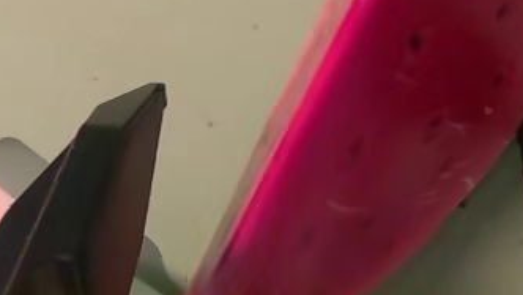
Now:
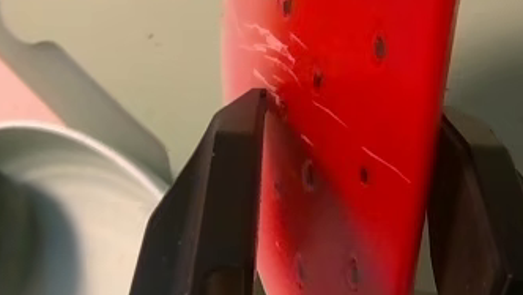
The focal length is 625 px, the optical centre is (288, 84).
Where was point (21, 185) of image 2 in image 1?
out of view
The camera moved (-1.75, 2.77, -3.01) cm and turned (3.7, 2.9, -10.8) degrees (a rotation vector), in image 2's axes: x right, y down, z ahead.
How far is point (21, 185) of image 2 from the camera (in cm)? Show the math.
Same point in image 1: out of view, so can't triangulate
Depth by eye ~ 23.0 cm
